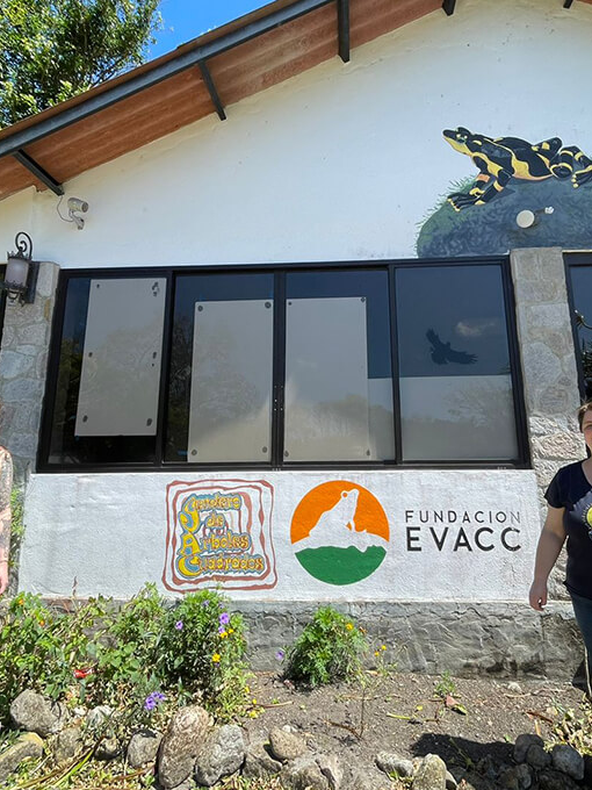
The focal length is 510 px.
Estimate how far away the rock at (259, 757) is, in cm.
252.3
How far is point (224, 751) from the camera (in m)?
2.516
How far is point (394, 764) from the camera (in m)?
2.508
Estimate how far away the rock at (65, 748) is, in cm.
265.6
